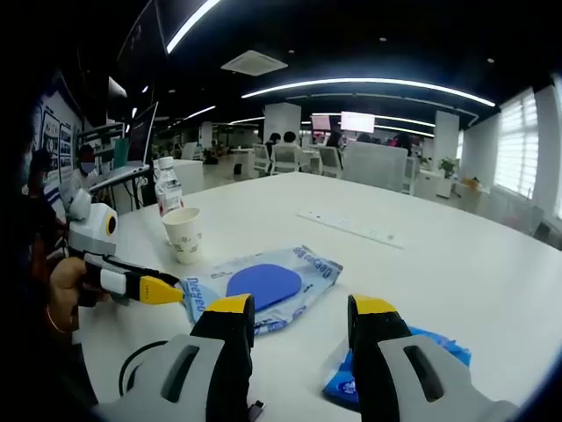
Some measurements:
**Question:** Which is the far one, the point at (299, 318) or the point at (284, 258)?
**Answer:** the point at (284, 258)

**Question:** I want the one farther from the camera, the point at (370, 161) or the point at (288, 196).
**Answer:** the point at (370, 161)

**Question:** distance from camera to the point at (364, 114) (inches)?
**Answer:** 115.0 inches

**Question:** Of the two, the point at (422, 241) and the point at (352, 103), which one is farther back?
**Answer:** the point at (352, 103)

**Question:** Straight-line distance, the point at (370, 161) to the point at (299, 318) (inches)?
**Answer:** 50.3 inches

